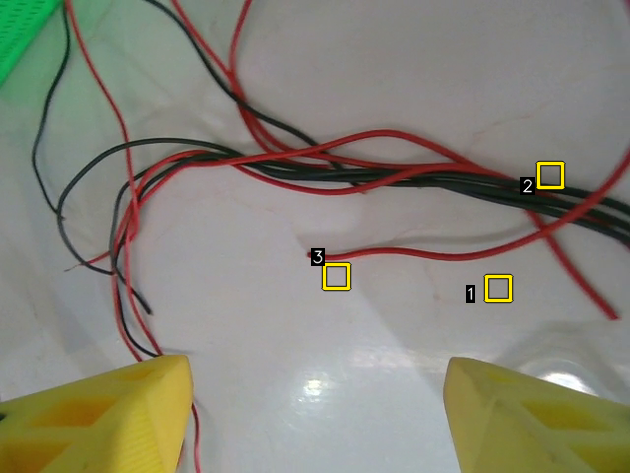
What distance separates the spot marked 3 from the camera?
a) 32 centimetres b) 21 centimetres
b)
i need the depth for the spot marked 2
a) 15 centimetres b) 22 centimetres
a)
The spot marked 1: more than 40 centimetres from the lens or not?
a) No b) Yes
a)
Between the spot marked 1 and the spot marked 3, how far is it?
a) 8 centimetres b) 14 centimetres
a)
